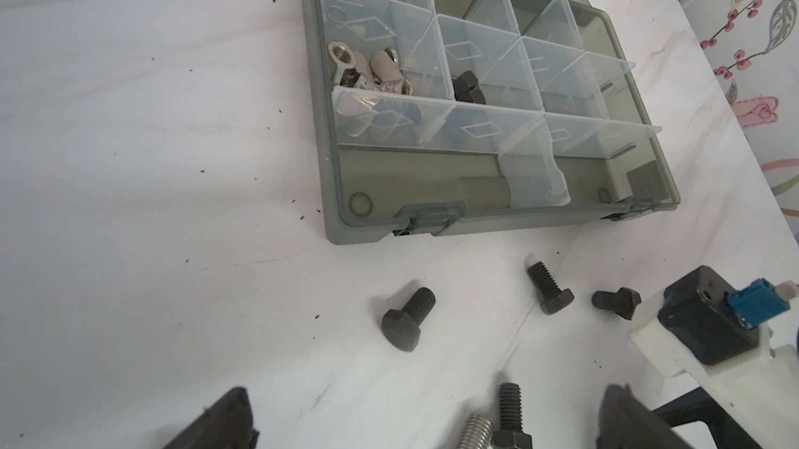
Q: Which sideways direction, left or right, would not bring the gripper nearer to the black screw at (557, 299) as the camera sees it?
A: Left.
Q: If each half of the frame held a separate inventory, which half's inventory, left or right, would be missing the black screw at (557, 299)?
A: Left.
